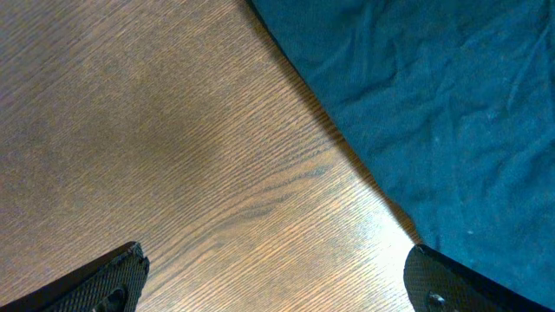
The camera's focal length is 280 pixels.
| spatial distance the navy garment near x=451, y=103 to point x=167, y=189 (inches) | 8.2 |
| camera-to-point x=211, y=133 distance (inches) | 8.2 |
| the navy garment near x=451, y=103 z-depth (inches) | 7.4 |
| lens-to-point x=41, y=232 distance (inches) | 8.5 |
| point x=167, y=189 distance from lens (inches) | 8.4 |
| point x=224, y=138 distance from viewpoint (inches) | 8.3 |
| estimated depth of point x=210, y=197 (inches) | 8.3 |
